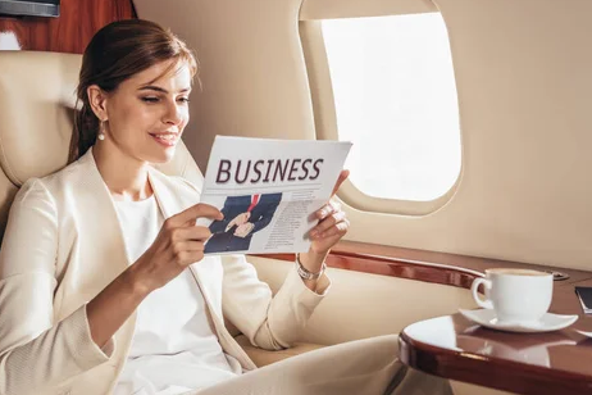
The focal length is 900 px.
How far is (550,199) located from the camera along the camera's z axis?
6.77 feet

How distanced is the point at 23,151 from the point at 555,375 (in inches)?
47.4

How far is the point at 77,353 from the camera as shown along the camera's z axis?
4.92 feet

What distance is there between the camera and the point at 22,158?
6.08 feet

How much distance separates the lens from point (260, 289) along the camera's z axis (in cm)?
208

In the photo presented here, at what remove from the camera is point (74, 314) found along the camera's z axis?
1.52m

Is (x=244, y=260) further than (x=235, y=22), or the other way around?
(x=235, y=22)

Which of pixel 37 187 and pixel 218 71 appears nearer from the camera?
pixel 37 187

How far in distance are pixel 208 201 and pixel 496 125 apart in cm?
93

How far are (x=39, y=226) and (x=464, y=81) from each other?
1030 millimetres

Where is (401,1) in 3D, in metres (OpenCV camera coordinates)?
(0.25, -0.47, 2.15)

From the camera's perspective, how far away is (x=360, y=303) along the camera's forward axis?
2.17 m

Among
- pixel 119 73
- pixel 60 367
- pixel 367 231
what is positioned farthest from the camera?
pixel 367 231

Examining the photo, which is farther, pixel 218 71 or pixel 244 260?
pixel 218 71

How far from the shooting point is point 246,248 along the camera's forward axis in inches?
60.9

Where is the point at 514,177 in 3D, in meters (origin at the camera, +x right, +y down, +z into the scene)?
(0.52, -0.05, 2.11)

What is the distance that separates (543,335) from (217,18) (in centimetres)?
157

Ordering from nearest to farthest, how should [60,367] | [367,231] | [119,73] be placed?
1. [60,367]
2. [119,73]
3. [367,231]

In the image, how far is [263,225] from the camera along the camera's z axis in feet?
5.09

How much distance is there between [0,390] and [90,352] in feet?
0.55

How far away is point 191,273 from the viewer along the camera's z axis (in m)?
1.89

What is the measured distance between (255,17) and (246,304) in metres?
0.83

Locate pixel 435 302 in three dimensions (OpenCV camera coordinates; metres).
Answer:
(0.31, 0.24, 2.02)
